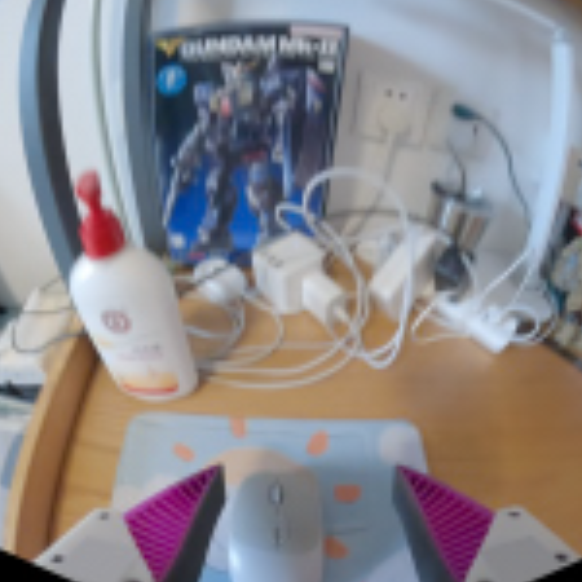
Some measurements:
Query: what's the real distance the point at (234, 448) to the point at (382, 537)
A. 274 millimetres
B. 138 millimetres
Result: B
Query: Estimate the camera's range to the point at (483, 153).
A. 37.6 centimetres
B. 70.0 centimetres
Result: A
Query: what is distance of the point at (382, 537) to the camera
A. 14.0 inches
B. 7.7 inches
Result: B
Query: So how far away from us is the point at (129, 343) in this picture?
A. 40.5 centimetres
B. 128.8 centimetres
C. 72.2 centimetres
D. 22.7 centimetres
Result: D
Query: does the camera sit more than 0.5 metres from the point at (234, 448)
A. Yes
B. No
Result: B
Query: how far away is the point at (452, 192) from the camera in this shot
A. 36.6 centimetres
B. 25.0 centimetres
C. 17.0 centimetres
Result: A
